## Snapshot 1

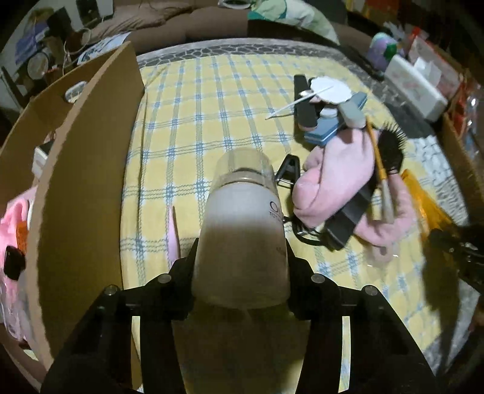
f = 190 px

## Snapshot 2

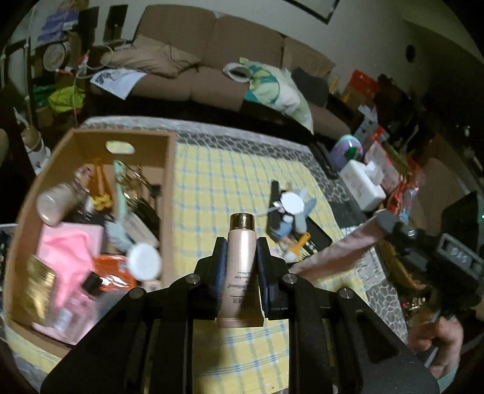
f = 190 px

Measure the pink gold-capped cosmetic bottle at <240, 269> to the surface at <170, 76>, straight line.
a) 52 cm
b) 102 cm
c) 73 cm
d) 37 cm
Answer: b
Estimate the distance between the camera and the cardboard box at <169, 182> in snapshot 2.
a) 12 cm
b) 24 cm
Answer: b
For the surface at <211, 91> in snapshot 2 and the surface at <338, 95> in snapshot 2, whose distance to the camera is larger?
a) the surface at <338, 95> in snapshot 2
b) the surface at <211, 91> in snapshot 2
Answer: a
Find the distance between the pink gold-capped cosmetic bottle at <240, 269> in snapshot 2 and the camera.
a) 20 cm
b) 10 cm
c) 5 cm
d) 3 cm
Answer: b
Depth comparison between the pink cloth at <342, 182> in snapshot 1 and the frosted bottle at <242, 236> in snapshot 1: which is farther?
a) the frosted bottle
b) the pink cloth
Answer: b
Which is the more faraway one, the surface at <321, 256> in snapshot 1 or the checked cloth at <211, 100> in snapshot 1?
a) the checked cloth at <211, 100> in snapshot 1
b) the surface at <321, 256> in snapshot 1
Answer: a
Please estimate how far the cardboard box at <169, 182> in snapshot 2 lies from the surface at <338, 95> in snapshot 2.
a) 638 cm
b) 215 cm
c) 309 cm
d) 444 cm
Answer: b
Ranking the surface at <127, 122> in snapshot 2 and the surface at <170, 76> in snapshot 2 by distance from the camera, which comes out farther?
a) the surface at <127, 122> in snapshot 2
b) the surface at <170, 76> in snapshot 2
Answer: b
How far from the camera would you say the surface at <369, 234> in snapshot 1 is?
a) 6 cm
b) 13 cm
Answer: b
